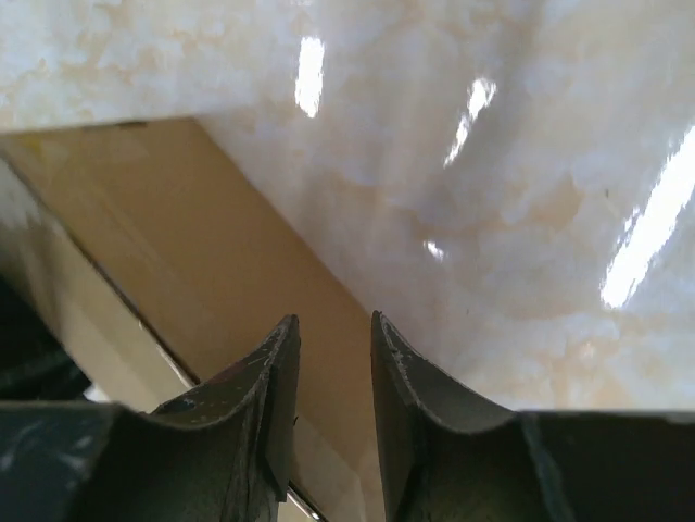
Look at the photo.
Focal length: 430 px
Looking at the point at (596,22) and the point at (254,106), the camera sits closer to the point at (596,22).
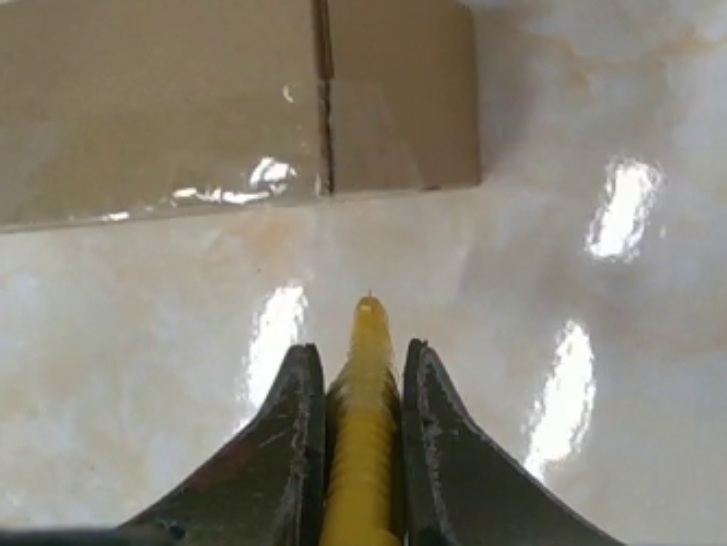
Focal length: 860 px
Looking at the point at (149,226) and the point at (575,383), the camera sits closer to the point at (575,383).
